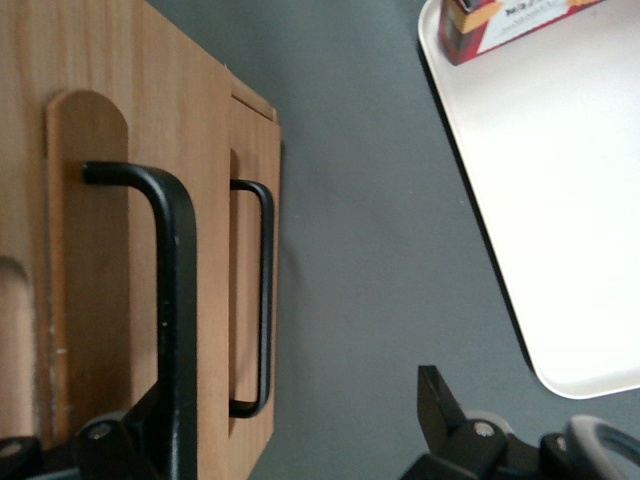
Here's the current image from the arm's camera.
- farther from camera (the point at x=141, y=174 vs the point at x=504, y=201): the point at x=504, y=201
- depth to the point at x=440, y=47: 34.5 centimeters
- the point at x=400, y=227 z distance from camera: 37.3 centimeters
- estimated depth of the point at x=58, y=117: 12.4 centimeters
- the point at x=440, y=47 / the point at x=400, y=227 distance: 16.7 centimeters
- the point at x=550, y=33-the point at x=344, y=401 closer to camera: the point at x=550, y=33
